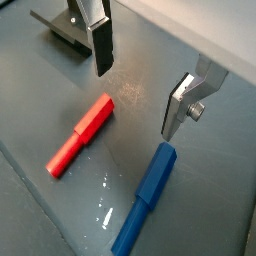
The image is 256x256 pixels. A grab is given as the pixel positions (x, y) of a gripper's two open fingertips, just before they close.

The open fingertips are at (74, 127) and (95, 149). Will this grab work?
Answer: Yes

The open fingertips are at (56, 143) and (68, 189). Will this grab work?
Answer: Yes

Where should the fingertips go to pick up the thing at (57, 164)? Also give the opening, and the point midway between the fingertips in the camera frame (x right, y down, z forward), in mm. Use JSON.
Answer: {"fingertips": [[90, 106], [112, 132]], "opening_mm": 46, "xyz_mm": [-33, -9, 212]}

